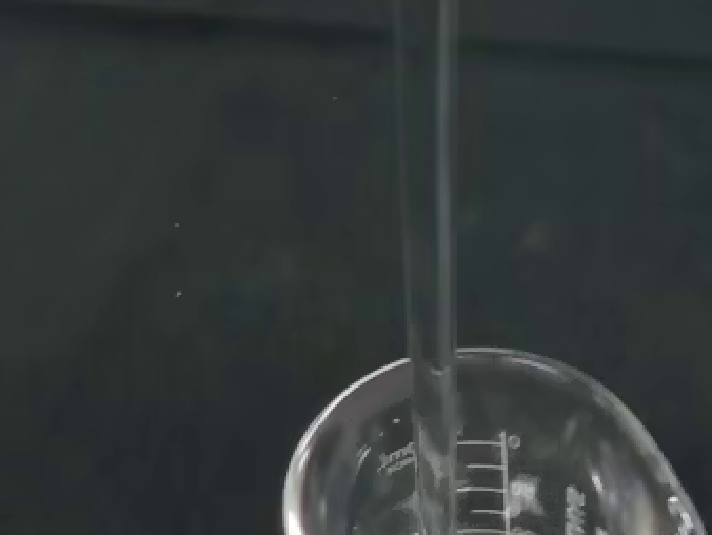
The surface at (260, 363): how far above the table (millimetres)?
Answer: 0 millimetres
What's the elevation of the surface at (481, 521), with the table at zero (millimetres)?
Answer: 43 millimetres
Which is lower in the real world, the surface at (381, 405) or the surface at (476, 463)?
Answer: The surface at (476, 463)
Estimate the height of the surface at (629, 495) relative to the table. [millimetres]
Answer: 82 millimetres
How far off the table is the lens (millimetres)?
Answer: 293 millimetres
